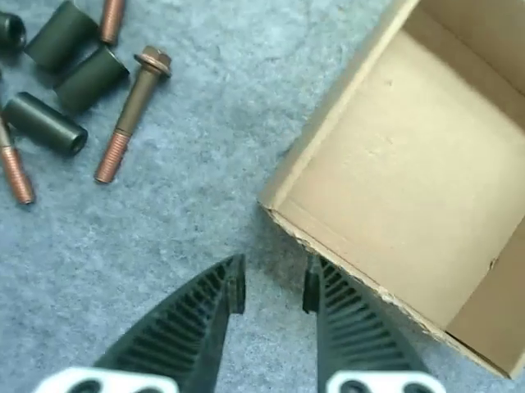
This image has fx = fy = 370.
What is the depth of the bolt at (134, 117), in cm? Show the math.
Physical span ≈ 6.9 cm
Opposite edges: (116, 173), (157, 48)
Apparent span = √((157 − 116)² + (173 − 48)²) = 132 px
Depth = focal length × physical span ÷ apparent span = 370 × 6.9 ÷ 132 = 19.3 cm
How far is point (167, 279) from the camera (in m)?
0.209
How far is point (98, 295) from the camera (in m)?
0.204
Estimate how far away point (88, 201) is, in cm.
20.0
